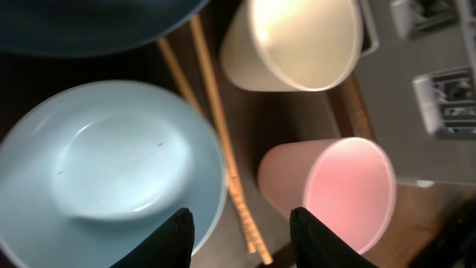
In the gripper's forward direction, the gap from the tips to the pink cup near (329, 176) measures 87 mm.
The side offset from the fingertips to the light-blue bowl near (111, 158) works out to 91 mm to the left.
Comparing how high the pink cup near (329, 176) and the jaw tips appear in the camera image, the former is higher.
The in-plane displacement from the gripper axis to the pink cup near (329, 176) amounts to 72 mm to the right and 42 mm down.
